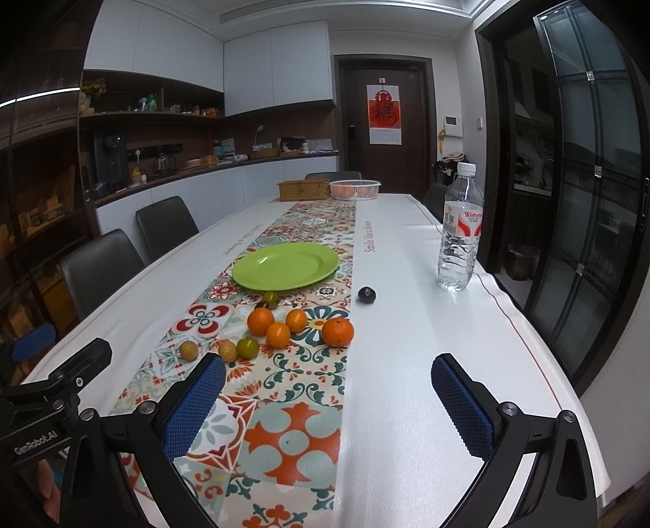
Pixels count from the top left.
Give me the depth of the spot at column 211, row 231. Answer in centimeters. 85.1
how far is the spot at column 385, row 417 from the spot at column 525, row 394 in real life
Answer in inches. 6.9
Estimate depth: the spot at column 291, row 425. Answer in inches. 8.4
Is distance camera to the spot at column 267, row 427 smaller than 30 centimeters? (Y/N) Y
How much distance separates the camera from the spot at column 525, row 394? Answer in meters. 0.203
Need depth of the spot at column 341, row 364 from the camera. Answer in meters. 0.286
